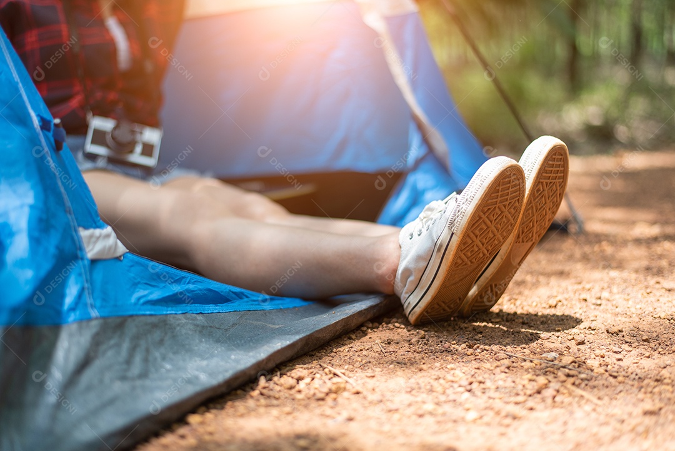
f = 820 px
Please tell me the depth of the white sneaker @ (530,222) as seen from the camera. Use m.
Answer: Roughly 1.091 m from the viewpoint.
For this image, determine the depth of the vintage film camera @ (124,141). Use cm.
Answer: The camera is 141.8 cm from the vintage film camera @ (124,141).
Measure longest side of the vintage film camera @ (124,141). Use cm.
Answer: 12.7 cm, roughly.
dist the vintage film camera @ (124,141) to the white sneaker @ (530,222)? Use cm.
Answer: Around 72.2 cm, point to point.
